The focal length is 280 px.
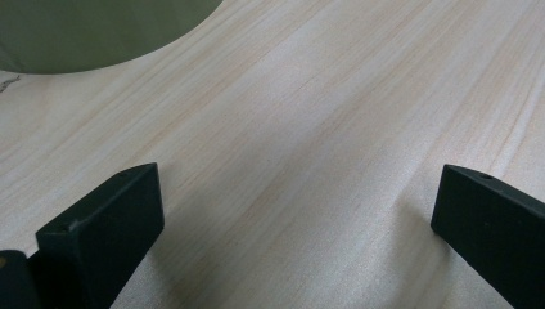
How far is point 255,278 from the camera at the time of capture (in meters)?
0.089

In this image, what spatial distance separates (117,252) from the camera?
63mm

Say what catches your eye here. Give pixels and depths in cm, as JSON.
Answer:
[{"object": "bin", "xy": [97, 31], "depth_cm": 11.5}]

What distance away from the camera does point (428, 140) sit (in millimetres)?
112

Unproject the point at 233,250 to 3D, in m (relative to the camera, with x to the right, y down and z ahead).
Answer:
(-0.013, 0.032, 0.093)

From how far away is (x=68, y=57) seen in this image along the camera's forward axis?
0.121 metres

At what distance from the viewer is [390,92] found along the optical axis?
0.403 feet

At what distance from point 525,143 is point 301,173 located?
0.091m

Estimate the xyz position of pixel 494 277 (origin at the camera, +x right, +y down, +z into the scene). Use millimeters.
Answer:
(54, 30, 67)

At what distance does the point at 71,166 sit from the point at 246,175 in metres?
0.068

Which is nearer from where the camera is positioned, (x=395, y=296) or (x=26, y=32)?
(x=395, y=296)

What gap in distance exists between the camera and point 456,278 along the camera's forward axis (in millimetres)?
89

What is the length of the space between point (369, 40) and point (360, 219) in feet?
0.296

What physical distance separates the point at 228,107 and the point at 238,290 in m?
0.071

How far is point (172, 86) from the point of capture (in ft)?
0.408

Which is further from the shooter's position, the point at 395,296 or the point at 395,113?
the point at 395,113

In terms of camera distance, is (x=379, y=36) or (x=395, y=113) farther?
(x=379, y=36)

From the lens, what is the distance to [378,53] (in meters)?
0.133
